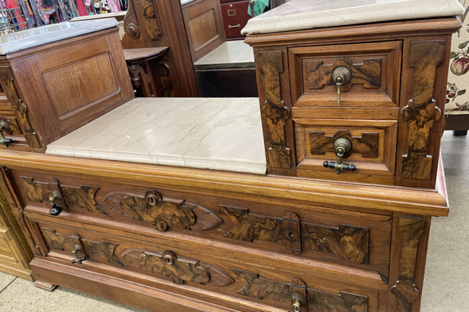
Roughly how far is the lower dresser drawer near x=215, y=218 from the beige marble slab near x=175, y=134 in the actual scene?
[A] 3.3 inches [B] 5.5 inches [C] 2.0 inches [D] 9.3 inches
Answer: [D] 9.3 inches
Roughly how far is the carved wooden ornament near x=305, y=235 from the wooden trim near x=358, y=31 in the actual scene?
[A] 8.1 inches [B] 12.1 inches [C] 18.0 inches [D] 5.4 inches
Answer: [C] 18.0 inches
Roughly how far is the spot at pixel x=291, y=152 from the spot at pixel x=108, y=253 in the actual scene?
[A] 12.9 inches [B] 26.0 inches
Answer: [B] 26.0 inches
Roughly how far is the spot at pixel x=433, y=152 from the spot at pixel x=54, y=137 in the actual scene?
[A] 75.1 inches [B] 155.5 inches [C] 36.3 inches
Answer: [C] 36.3 inches
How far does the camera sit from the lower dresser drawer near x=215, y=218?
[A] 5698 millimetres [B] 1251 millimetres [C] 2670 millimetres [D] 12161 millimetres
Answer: [B] 1251 millimetres
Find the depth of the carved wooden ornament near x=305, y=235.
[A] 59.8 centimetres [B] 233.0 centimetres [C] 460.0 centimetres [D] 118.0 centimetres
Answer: [D] 118.0 centimetres
